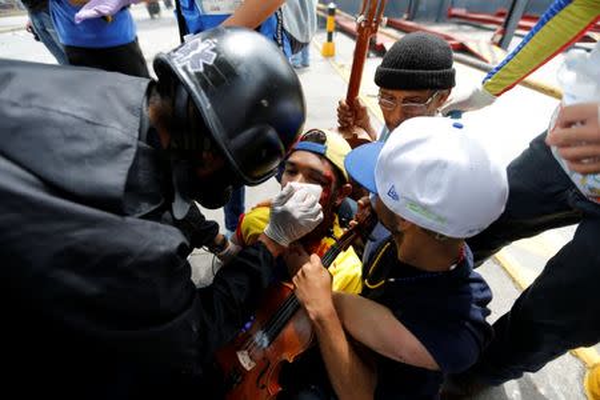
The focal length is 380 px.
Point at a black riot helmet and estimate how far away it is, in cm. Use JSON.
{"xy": [236, 98], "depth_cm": 57.0}
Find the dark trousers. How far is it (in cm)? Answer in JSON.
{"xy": [111, 59], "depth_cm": 138.1}
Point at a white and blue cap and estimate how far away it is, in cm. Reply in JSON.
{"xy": [434, 176], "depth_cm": 60.2}
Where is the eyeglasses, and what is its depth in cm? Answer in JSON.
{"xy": [406, 106], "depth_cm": 104.8}
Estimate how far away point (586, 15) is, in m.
0.760
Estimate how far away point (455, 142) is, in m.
0.610
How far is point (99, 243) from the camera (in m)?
0.462
